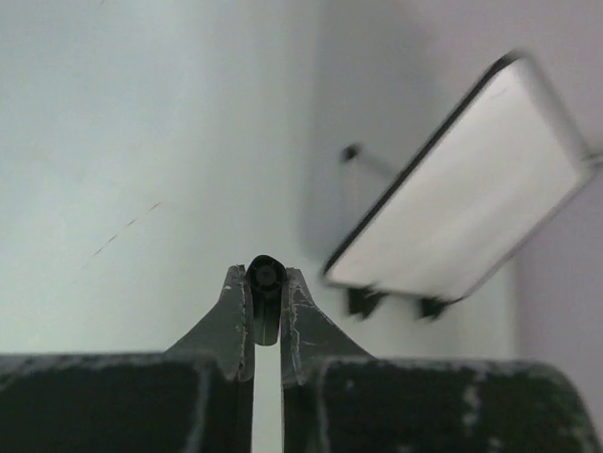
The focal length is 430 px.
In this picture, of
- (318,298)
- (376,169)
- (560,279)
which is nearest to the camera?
(318,298)

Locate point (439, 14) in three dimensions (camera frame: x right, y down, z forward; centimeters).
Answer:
(18.9, -29.1, 60.1)

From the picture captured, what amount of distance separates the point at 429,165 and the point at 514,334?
616mm

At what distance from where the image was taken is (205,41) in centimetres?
31.5

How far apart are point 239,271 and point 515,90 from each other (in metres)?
0.260

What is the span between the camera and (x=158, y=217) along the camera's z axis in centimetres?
26.2

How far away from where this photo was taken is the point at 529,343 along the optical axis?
31.87 inches

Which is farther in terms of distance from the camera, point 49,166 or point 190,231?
point 190,231

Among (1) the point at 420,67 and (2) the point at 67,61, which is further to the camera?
(1) the point at 420,67

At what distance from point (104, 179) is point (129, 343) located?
0.307 feet

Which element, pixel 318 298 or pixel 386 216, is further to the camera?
pixel 318 298

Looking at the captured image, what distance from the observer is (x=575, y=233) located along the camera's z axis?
83.3cm

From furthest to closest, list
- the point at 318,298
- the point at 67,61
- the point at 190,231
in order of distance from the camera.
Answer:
the point at 318,298
the point at 190,231
the point at 67,61

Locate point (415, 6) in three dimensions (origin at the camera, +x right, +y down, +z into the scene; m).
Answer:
(0.155, -0.299, 0.594)

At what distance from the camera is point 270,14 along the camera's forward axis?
38.0 centimetres

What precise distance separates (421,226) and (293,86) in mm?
168

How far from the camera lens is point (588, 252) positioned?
808 millimetres

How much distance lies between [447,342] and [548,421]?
1.904 ft

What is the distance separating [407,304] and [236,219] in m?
0.267

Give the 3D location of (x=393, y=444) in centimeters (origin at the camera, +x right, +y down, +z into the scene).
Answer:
(0.6, 1.5, 3.1)

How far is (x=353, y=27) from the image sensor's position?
496 millimetres

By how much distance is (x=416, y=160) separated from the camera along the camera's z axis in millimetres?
305

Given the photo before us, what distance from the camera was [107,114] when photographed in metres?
0.246
